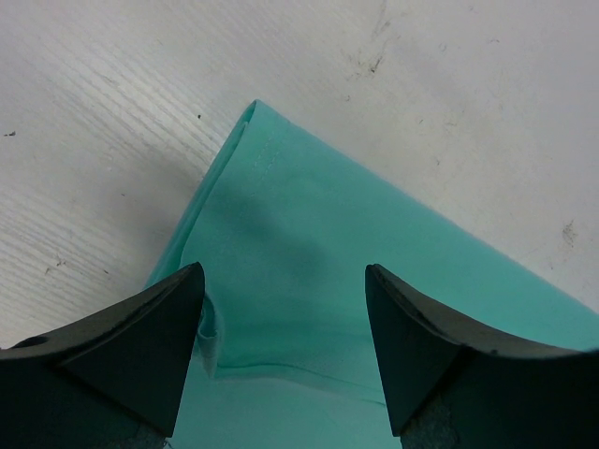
Of the point at <83, 127> and the point at <495, 174>, the one with the larger depth is the point at <495, 174>.
The picture puts the point at <459, 166> at a depth of 8.7 inches.
The camera is separated from the point at <437, 273> by 8.8 inches.
From the lens, the point at <431, 76> is about 8.1 inches away.
From the lens, the point at <109, 227> is about 6.5 inches away.
